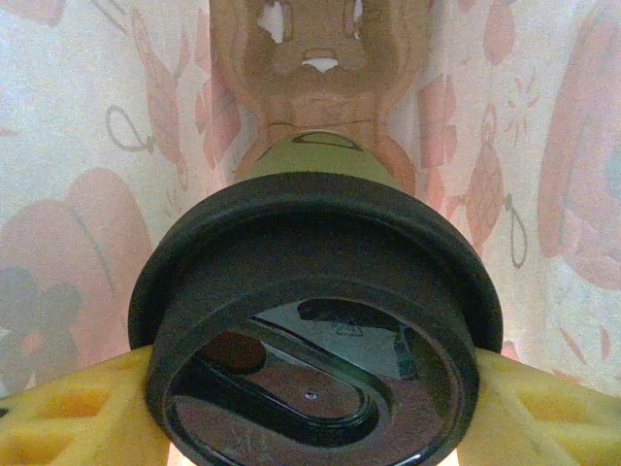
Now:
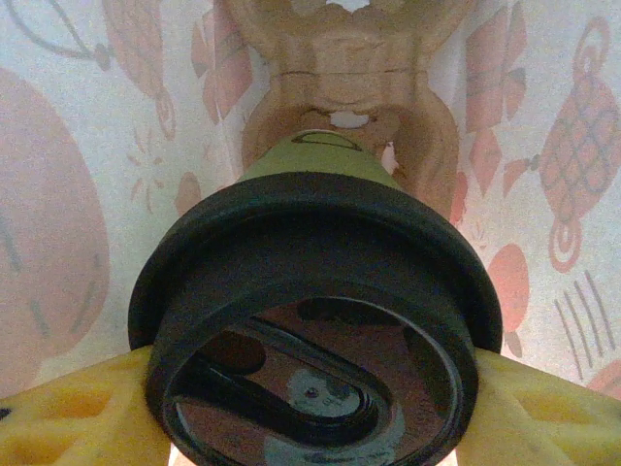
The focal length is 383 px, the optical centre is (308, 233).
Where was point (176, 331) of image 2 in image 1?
on the gripper
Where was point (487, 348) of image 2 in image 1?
on the gripper
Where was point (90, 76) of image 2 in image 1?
[143, 160]
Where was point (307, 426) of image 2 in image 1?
moved
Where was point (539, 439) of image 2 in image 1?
on the gripper
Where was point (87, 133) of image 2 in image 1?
[143, 201]
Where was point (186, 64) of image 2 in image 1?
[194, 127]
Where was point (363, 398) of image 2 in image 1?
moved
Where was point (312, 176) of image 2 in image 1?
on the gripper
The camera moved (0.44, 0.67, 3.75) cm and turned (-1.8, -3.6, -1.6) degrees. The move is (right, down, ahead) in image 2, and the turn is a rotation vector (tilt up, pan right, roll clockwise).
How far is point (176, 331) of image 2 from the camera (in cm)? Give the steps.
Same point in image 1: it moves with the camera, so can't triangulate
Depth by eye ≈ 6.9 cm
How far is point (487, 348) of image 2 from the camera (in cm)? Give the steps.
Same point in image 1: it moves with the camera, so can't triangulate
Depth by eye ≈ 8.9 cm
